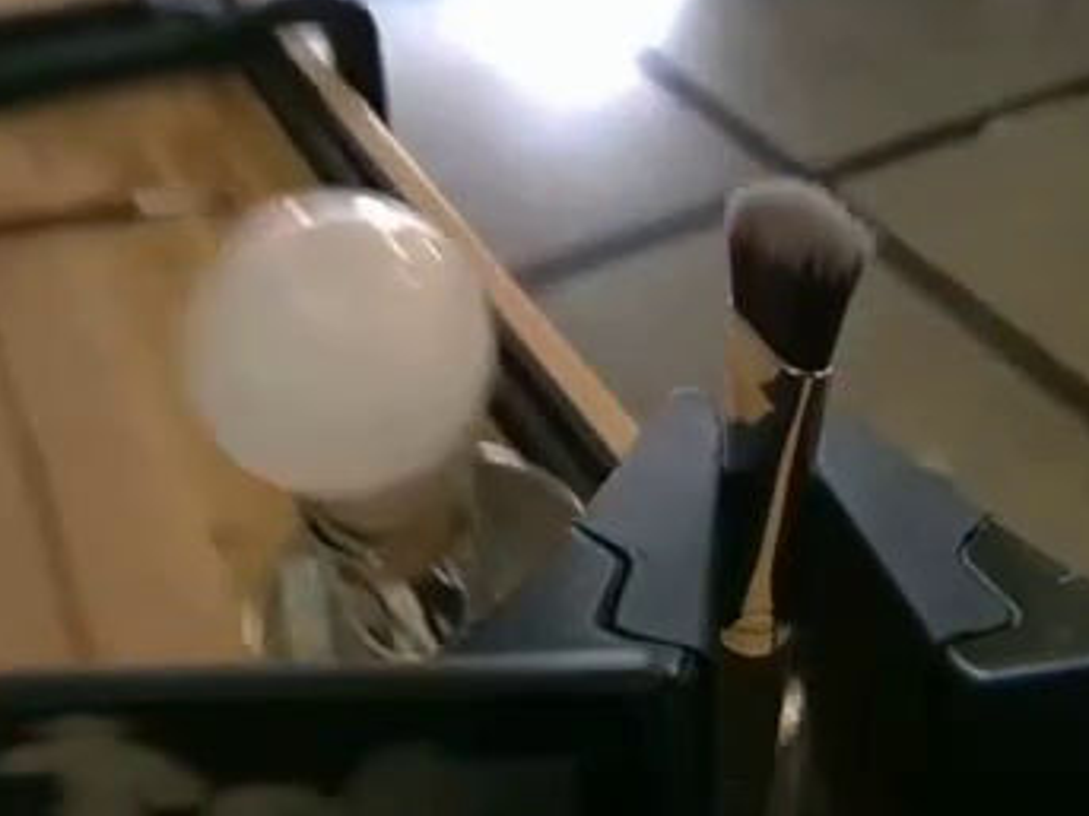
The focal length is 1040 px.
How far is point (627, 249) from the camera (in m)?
1.80
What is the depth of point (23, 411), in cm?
34.7
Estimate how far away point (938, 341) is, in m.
1.69
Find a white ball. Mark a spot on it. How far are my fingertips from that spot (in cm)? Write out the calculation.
Where the fingertips would meet: pixel (767, 445), depth ~ 10.9 cm
White ball: pixel (338, 322), depth ~ 19.0 cm
Forward = object depth - fingertip depth = 19.0 - 10.9 = 8.1 cm
Right of the fingertips ~ -7.1 cm
Down from the fingertips ~ -0.9 cm
Total distance = sqrt(forward**2 + right**2 + down**2) = sqrt(8.1**2 + (-7.1)**2 + (-0.9)**2) = 10.8 cm
